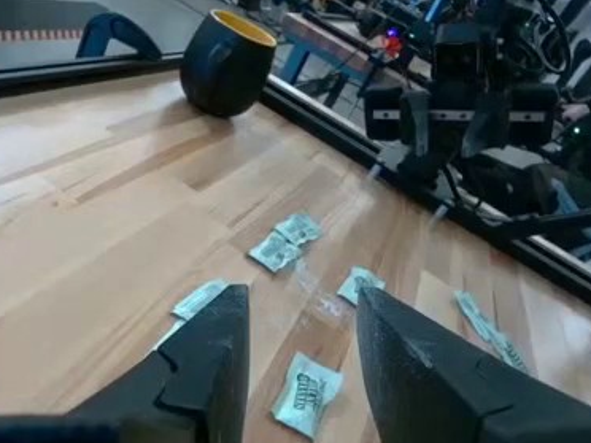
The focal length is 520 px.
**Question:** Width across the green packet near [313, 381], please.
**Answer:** The width of the green packet near [313, 381] is 0.028 meters.

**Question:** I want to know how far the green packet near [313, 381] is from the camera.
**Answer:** The green packet near [313, 381] sits 0.332 meters from the camera.

